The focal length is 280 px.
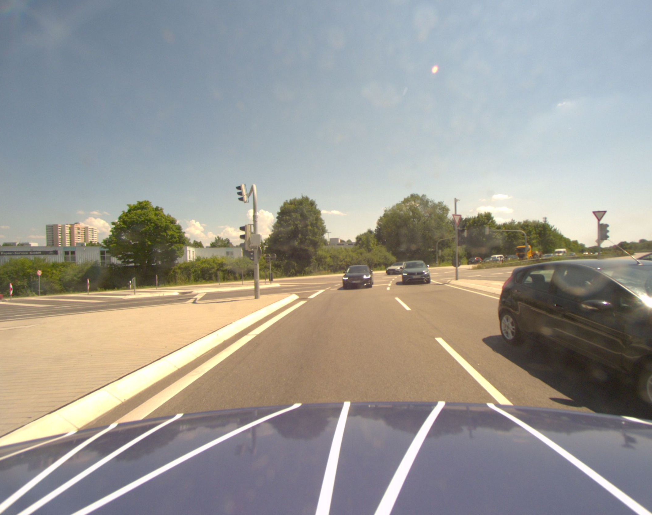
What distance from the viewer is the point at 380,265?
51251mm

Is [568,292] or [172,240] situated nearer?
[568,292]

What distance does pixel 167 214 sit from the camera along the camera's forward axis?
42.2 metres

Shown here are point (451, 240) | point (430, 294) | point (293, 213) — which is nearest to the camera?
point (430, 294)

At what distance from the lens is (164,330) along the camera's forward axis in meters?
7.55

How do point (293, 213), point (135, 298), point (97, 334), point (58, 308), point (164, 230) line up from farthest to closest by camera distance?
point (293, 213)
point (164, 230)
point (135, 298)
point (58, 308)
point (97, 334)

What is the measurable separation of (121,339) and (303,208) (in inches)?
1630

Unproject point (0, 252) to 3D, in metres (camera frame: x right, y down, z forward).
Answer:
(-63.66, -0.88, 60.42)

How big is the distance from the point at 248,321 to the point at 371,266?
44364mm

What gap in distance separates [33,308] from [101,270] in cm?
2097

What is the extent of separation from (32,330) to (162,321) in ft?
12.8

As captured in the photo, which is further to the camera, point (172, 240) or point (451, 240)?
point (451, 240)

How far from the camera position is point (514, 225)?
7174cm

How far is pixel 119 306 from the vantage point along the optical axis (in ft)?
57.1

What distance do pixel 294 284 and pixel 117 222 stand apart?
1033 inches

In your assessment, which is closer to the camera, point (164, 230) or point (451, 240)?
point (164, 230)

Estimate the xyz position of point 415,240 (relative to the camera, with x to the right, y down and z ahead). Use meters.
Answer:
(18.19, -3.35, 54.68)

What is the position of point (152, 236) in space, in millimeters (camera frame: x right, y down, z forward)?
(-21565, -2563, 37045)

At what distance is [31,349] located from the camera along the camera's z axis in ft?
21.6

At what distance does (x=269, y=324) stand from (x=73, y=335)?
16.6 ft

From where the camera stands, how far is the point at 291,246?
157 feet

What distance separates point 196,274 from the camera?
41277 mm

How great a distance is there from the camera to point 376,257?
2021 inches
